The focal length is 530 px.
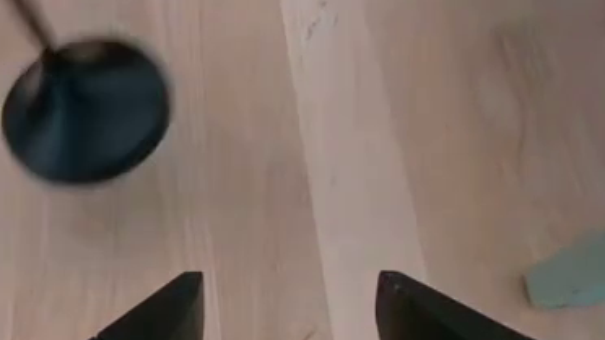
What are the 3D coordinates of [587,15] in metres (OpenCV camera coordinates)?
(0.153, -0.083, 0.311)

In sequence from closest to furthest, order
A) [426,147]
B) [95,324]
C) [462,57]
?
[95,324] → [426,147] → [462,57]

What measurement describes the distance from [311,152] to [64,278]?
13.1 centimetres

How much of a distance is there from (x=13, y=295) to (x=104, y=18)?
6.38 inches

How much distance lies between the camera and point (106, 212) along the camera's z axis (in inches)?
9.58

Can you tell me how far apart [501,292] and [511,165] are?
6.3 centimetres

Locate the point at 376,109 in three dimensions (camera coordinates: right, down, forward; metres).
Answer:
(0.036, -0.030, 0.276)

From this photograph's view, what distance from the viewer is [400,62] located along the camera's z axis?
291mm

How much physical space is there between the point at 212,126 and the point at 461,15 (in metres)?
0.151

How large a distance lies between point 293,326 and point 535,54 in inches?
7.57

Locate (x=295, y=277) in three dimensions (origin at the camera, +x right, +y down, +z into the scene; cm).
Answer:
(-0.4, 4.8, 23.4)

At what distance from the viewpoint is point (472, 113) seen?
278mm

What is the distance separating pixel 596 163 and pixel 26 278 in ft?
0.895

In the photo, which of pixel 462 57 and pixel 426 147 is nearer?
pixel 426 147

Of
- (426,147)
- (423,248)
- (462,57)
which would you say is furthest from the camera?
(462,57)

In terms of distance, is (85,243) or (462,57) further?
(462,57)

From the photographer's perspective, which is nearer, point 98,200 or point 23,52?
point 98,200

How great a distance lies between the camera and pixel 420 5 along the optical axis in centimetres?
30.9

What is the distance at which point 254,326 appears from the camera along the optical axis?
0.223 m

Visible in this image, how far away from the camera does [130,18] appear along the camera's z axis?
0.297 m

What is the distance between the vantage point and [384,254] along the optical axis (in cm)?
24.1

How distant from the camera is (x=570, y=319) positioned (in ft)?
0.763

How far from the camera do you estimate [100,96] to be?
0.203m
